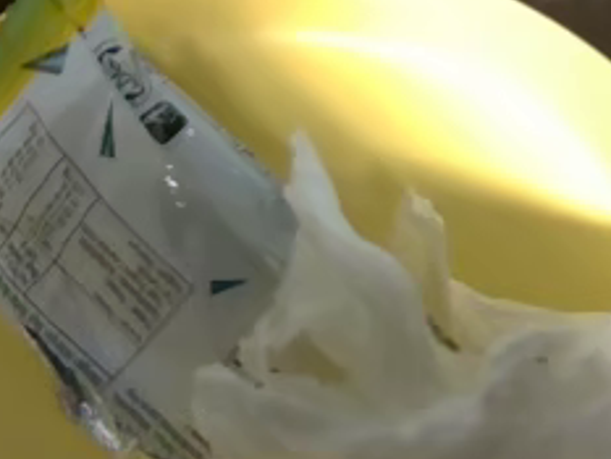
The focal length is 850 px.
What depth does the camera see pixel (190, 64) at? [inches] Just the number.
6.6
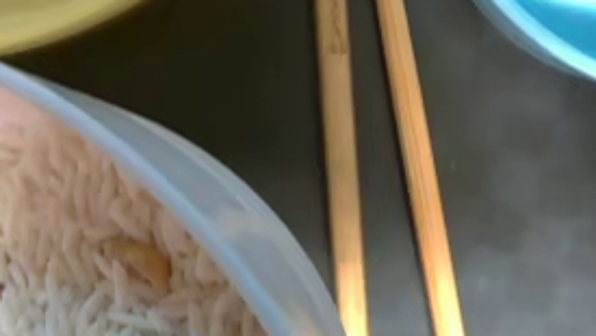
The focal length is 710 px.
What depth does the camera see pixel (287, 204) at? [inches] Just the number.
7.1
